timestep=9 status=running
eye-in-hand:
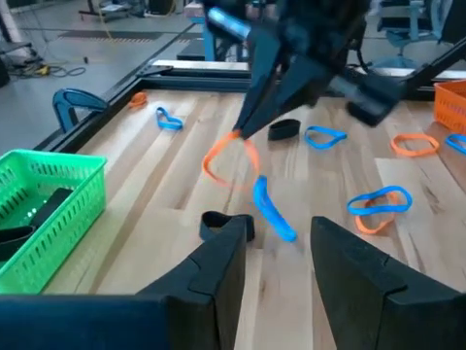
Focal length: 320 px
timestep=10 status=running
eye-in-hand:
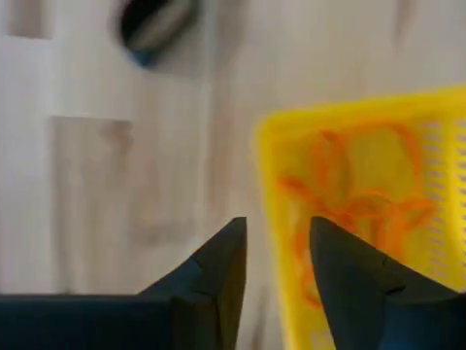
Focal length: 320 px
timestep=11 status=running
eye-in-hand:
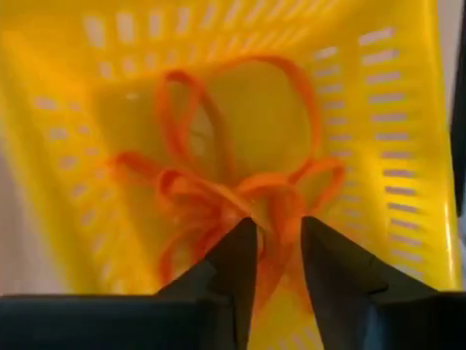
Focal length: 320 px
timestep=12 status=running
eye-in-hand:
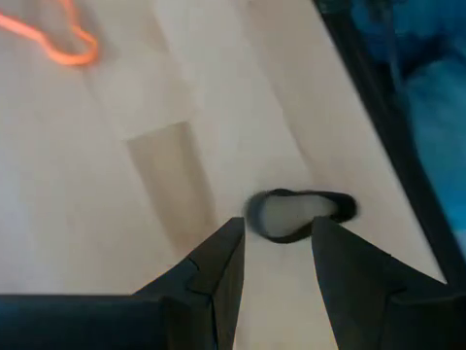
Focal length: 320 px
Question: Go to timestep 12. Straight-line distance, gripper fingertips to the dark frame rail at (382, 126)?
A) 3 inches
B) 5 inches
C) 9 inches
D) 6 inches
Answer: B

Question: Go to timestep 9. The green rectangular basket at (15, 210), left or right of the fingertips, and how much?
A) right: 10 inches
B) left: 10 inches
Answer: B

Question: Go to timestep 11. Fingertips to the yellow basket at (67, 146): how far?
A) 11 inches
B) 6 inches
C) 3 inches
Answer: C

